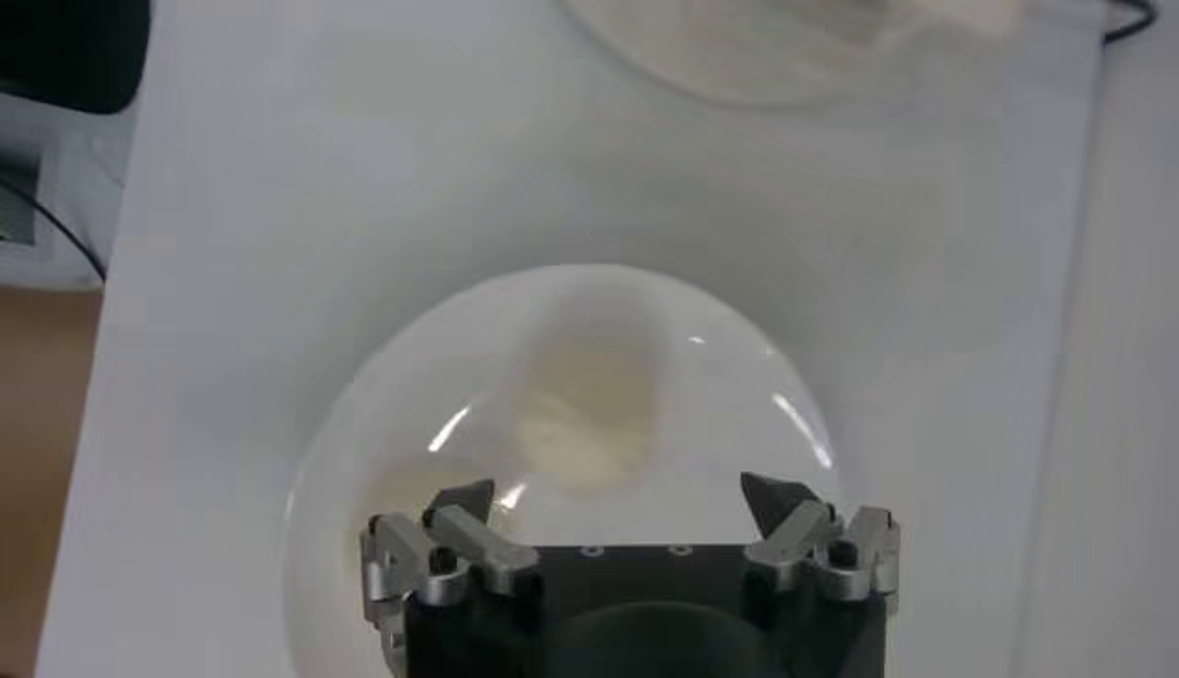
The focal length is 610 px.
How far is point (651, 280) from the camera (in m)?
0.33
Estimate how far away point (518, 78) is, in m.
0.33
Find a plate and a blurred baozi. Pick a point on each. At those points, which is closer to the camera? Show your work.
Plate: pixel (406, 406), depth ≈ 30.9 cm
Blurred baozi: pixel (586, 422), depth ≈ 34.2 cm
Depths: 30.9 < 34.2
Answer: plate
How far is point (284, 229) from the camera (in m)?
0.31
